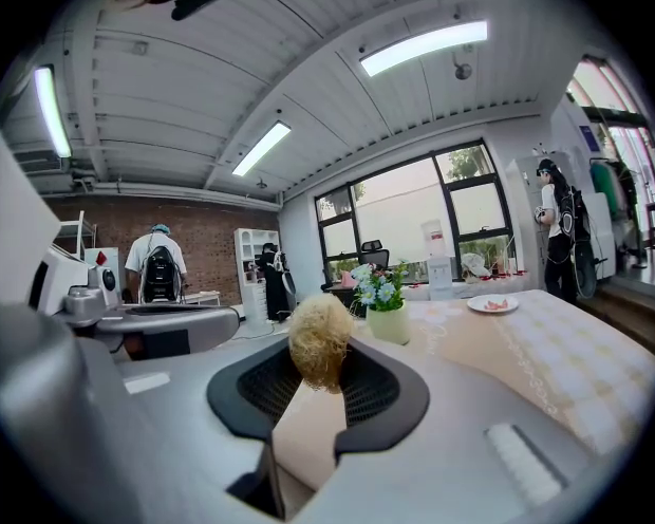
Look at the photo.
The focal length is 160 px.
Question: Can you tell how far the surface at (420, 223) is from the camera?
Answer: 8 ft

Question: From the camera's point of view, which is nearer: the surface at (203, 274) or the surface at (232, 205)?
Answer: The surface at (203, 274)

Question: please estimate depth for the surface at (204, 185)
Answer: 8 ft

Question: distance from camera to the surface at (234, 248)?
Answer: 10 ft

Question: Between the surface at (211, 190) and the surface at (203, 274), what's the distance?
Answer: 6 ft

